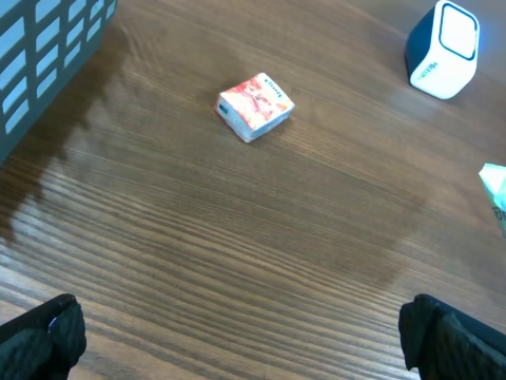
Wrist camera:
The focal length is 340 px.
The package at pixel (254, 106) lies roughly 28 cm from the fingertips.
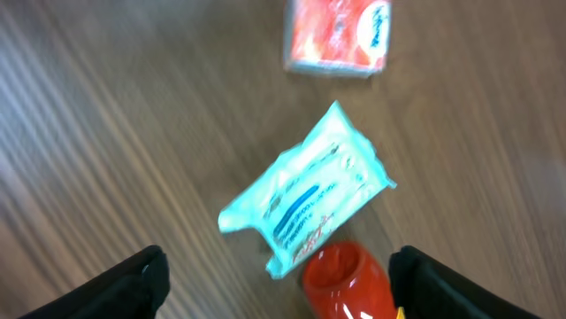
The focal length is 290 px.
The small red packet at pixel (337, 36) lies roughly 17 cm from the fingertips.
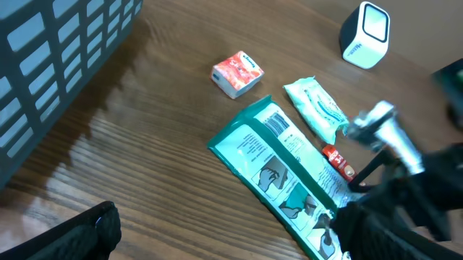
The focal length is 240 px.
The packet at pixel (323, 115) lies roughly 33 cm from the fingertips.
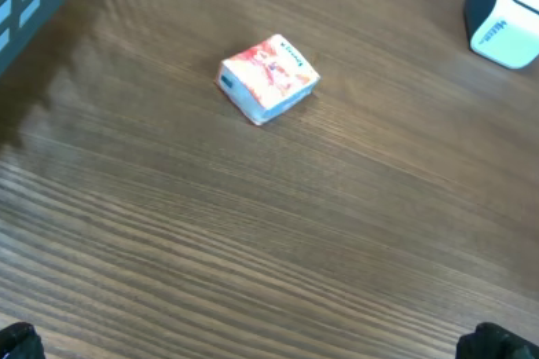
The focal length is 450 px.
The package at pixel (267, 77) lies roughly 28 cm from the fingertips.
